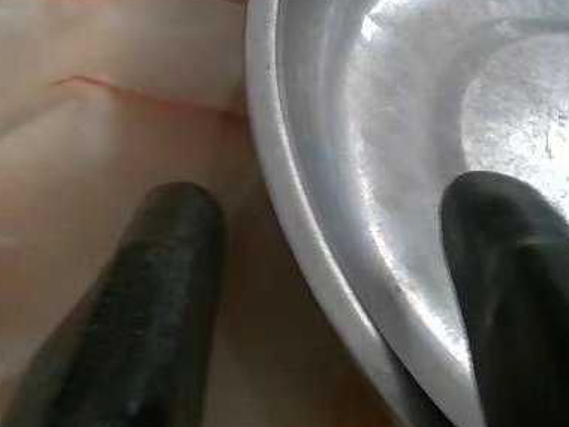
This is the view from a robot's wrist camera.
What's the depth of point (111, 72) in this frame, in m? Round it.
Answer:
The depth is 0.13 m.
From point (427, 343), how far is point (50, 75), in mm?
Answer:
Roughly 91 mm in a straight line.
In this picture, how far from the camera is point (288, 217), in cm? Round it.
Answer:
Maybe 9 cm.
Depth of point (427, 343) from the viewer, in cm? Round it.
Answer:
Roughly 10 cm from the viewpoint.
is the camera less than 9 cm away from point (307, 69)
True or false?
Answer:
false
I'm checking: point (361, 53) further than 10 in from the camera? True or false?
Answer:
false
